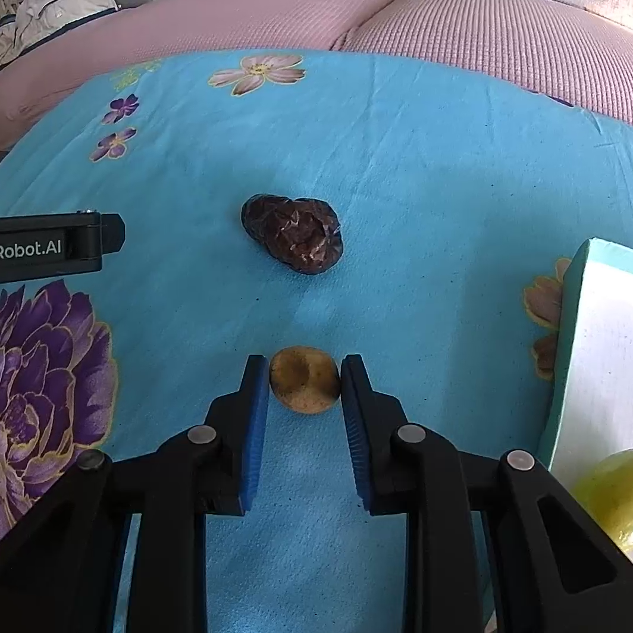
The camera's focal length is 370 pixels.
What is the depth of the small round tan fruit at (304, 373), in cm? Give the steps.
Actual size ≈ 2.4 cm
Edges: (304, 345), (304, 414)
Size in pixels = 414 - 345 = 69 px
Depth = focal length × actual size / size in pixels = 370 × 2.4 / 69 = 12.9 cm
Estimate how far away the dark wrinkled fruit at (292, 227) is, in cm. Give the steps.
Actual size ≈ 3.0 cm
Edges: (288, 268), (295, 198)
Size in pixels = √((295 - 288)² + (268 - 198)²) = 70 px
Depth = focal length × actual size / size in pixels = 370 × 3.0 / 70 = 15.9 cm
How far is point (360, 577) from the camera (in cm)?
9.2
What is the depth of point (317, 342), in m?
0.148
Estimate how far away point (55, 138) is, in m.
0.294
